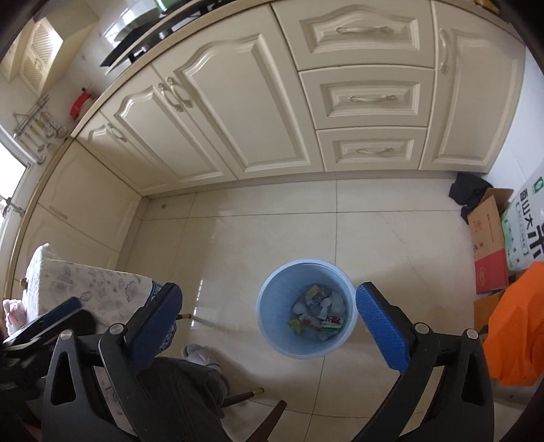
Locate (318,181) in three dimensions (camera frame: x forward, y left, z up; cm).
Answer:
(86.1, -21.4, 17.7)

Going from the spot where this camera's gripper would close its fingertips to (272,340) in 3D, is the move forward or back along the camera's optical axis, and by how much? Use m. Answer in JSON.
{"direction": "forward", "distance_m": 0.300}

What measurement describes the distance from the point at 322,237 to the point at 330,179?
0.853 feet

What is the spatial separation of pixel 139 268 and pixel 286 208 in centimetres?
87.8

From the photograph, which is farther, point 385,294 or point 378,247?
point 378,247

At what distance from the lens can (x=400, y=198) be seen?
69.6 centimetres

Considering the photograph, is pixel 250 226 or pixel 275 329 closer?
pixel 275 329

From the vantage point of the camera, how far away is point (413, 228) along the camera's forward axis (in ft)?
2.06

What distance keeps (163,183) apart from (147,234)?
335 millimetres

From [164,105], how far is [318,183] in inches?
26.51

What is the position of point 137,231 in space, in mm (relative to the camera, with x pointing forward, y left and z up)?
(1172, 839, -50)

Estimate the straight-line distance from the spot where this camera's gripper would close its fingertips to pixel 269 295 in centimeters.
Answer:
39.5

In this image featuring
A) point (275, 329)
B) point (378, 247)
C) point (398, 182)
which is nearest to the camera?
point (275, 329)

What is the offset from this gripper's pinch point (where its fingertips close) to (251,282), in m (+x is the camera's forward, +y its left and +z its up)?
(0.635, 0.063, -0.185)

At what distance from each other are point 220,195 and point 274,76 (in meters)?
0.67

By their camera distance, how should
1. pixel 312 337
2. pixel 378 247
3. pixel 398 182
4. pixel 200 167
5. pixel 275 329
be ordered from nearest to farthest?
pixel 275 329
pixel 312 337
pixel 378 247
pixel 398 182
pixel 200 167

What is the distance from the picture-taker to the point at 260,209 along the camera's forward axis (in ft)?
2.96

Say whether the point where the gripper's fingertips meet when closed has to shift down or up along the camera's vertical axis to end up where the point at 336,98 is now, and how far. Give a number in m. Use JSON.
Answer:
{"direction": "up", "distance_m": 0.383}

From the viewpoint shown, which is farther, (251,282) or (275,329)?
(251,282)

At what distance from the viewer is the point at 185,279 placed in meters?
0.88

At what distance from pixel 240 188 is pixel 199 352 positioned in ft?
2.46

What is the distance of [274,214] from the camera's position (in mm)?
865

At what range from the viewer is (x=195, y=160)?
0.84 meters

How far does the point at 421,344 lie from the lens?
2.12 inches

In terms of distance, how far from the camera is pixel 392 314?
0.08m

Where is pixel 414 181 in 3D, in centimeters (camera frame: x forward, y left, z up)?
(69.8, -60.4, 17.0)

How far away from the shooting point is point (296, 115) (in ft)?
1.87
